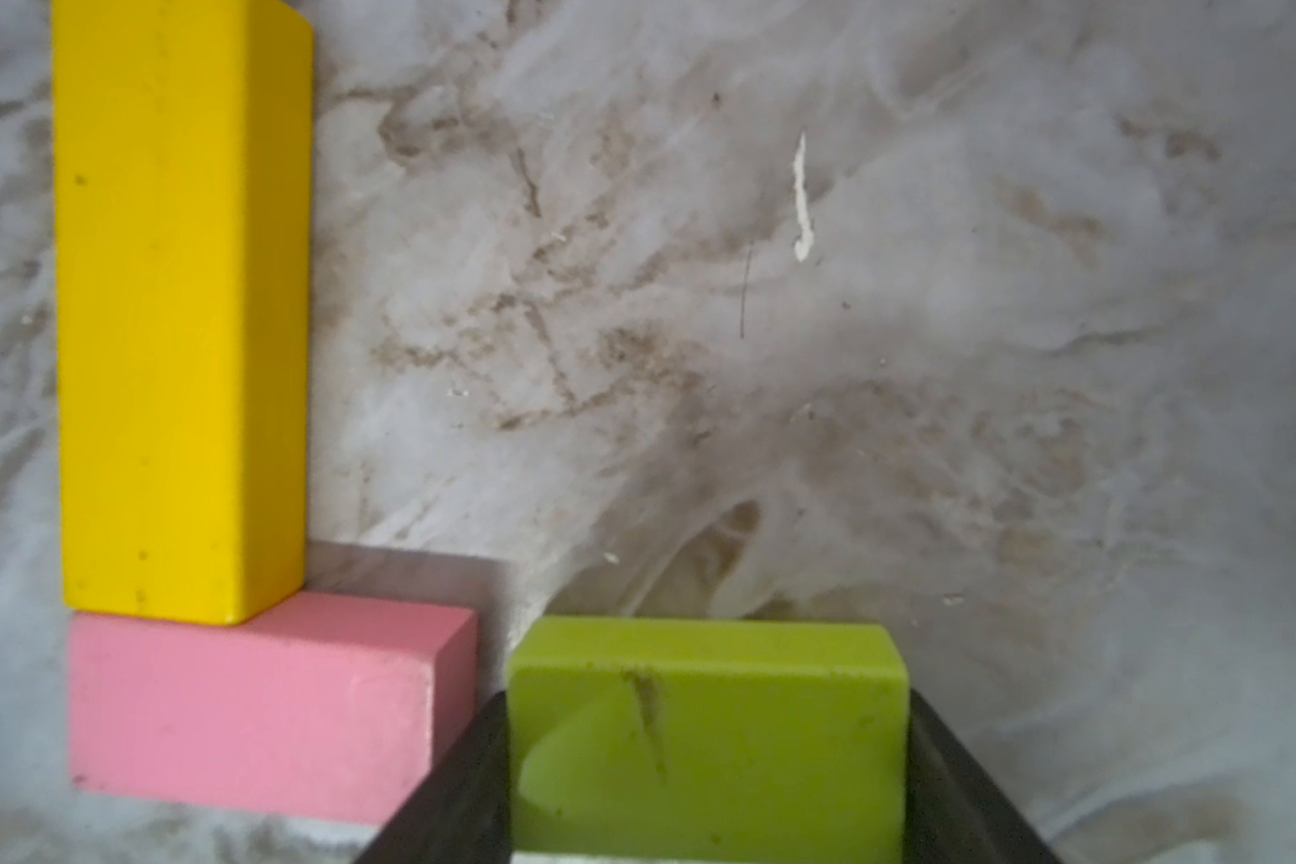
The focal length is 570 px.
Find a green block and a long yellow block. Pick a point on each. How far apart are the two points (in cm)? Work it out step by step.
Green block: at (699, 739), depth ≈ 8.3 cm
Long yellow block: at (179, 50), depth ≈ 8.1 cm
Gap in the image plane ≈ 12.0 cm
Depth gap = 8.3 - 8.1 = 0.2 cm
Total distance = sqrt(gap in the image plane^2 + depth gap^2) = sqrt(12.0^2 + 0.2^2) = 12.0 cm
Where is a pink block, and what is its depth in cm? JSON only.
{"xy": [302, 710], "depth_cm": 8.8}
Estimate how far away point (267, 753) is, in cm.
9.0
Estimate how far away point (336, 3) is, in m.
0.09
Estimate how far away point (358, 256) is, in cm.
9.6
